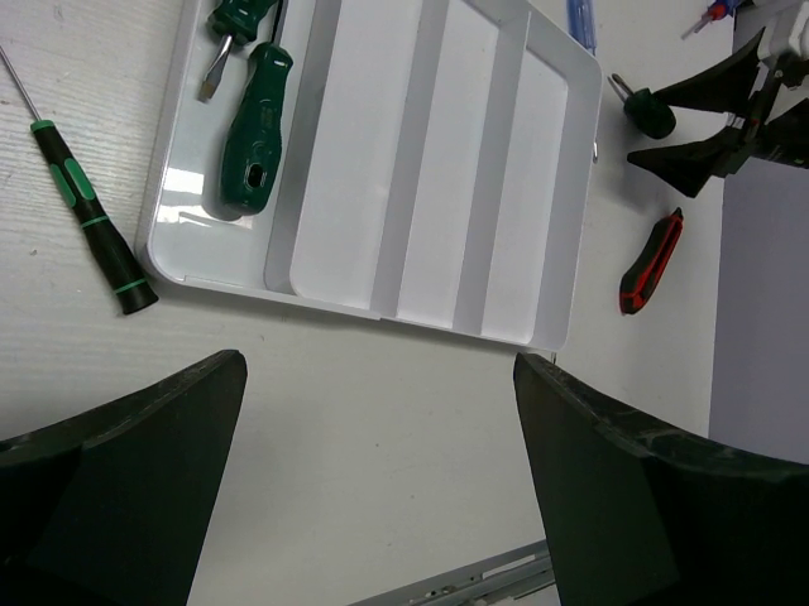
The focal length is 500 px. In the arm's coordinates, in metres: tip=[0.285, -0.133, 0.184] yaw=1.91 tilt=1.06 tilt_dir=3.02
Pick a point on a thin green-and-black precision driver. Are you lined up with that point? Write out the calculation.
Thin green-and-black precision driver: pixel (110, 251)
Going straight down, the gripper lands at: (202, 339)
Gap right in the picture: about -0.050 m
Gap up in the picture: about 0.045 m
Picture right, in the arm's axes = (cos(yaw), sin(yaw)) = (cos(1.91), sin(1.91)) = (-0.333, 0.943)
Picture up, in the arm's axes = (-sin(yaw), cos(yaw)) = (-0.943, -0.333)
Move = gap right * picture right + gap up * picture up = -0.050 * (-0.333, 0.943) + 0.045 * (-0.943, -0.333) = (-0.026, -0.062) m
Target = tip + move = (0.285, -0.133) + (-0.026, -0.062) = (0.259, -0.195) m
Length of the move = sqrt((-0.026)^2 + (-0.062)^2) = 0.067 m
Lined up (within 0.02 m)? 0.067 >= 0.02, so no
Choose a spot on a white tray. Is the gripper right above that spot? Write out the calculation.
White tray: pixel (427, 201)
Going straight down, the gripper lands at: (202, 339)
Gap right in the picture: about 0.161 m
Gap up in the picture: about 0.099 m
Picture right, in the arm's axes = (cos(yaw), sin(yaw)) = (cos(1.91), sin(1.91)) = (-0.333, 0.943)
Picture up, in the arm's axes = (-sin(yaw), cos(yaw)) = (-0.943, -0.333)
Move = gap right * picture right + gap up * picture up = 0.161 * (-0.333, 0.943) + 0.099 * (-0.943, -0.333) = (-0.147, 0.119) m
Target = tip + move = (0.285, -0.133) + (-0.147, 0.119) = (0.138, -0.014) m
Length of the move = sqrt((-0.147)^2 + 0.119^2) = 0.189 m
Lined up (within 0.02 m)? 0.189 >= 0.02, so no
